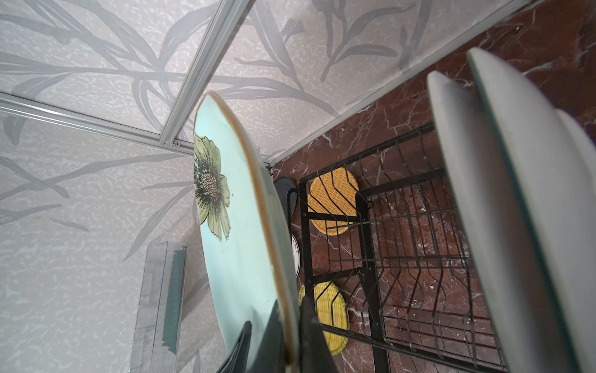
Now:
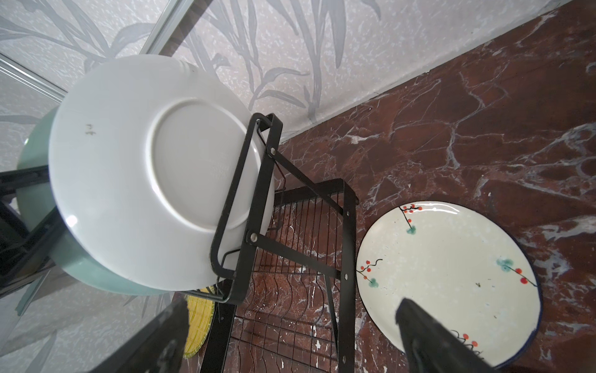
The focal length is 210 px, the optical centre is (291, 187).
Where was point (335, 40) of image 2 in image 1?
out of view
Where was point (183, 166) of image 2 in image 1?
out of view
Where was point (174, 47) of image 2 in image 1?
[234, 30]
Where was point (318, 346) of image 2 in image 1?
hidden
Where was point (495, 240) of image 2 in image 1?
out of view
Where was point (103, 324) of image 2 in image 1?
hidden
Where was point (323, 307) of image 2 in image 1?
hidden
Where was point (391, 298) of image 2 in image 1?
out of view
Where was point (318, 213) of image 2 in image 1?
hidden
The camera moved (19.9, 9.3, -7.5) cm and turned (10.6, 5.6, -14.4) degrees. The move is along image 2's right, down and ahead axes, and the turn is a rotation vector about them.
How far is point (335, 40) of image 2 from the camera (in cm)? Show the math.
Match in image 1: out of view, so can't triangulate
Depth by eye ≈ 45.2 cm
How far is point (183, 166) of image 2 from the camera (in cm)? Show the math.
Match in image 1: out of view, so can't triangulate
Depth by eye ≈ 16.8 cm
